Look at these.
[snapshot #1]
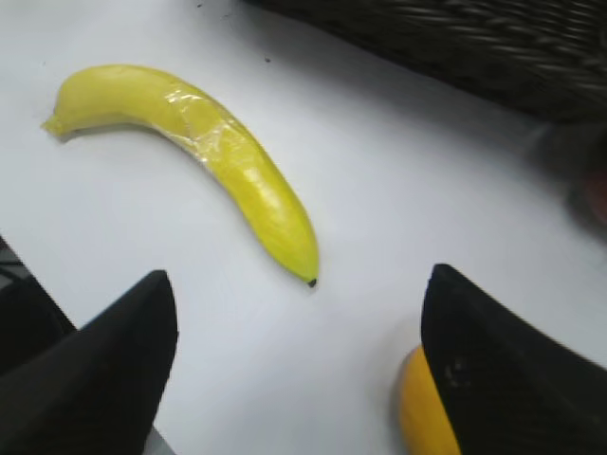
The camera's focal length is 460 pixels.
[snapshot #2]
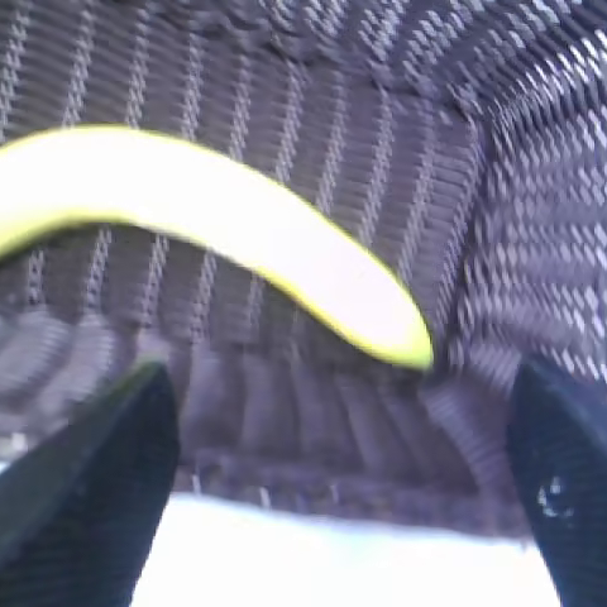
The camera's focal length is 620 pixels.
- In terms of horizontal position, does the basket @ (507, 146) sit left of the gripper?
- Nope
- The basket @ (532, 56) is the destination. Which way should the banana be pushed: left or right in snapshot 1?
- Right
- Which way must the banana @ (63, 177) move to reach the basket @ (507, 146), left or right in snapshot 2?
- Right
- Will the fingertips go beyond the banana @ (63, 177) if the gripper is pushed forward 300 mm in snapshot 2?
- Yep
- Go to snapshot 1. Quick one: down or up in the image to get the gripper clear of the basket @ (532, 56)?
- Down
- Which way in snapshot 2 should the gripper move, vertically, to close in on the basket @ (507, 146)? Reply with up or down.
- Up
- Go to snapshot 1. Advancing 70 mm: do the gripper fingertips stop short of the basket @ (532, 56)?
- Yep
